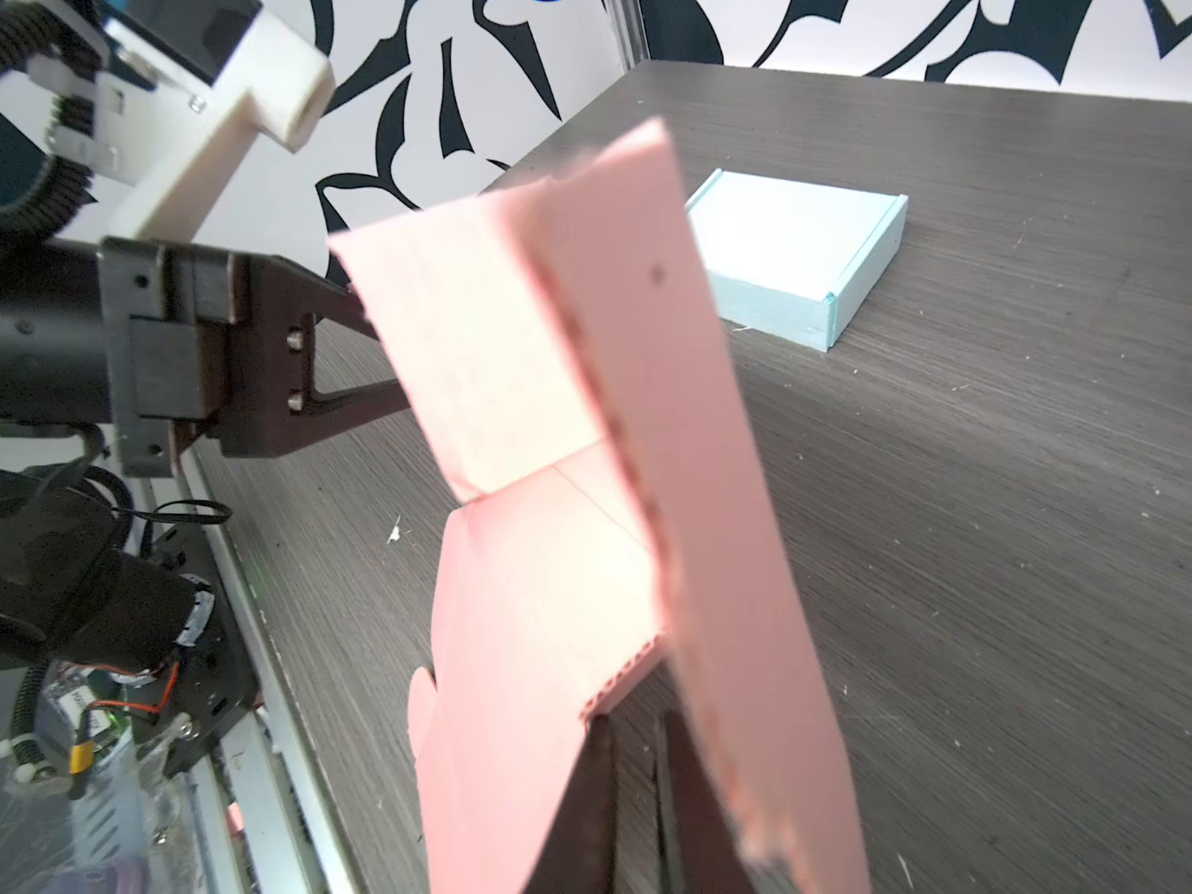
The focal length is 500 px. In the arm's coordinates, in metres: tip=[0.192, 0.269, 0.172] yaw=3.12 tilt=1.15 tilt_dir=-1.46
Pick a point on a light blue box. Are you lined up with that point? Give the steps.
Light blue box: pixel (797, 243)
Spot straight below the gripper: (633, 736)
Error right in the picture ≈ 0.085 m
Error up in the picture ≈ 0.297 m
Picture right, in the arm's axes = (cos(yaw), sin(yaw)) = (cos(3.12), sin(3.12)) = (-1.000, 0.022)
Picture up, in the arm's axes = (-sin(yaw), cos(yaw)) = (-0.022, -1.000)
Move = error right · picture right + error up · picture up = 0.085 · (-1.000, 0.022) + 0.297 · (-0.022, -1.000) = (-0.092, -0.295) m
Target = tip + move = (0.192, 0.269) + (-0.092, -0.295) = (0.100, -0.026) m
Length of the move = √((-0.092)² + (-0.295)²) = 0.309 m
Lined up (within 0.02 m)? 0.309 ≥ 0.02, so no
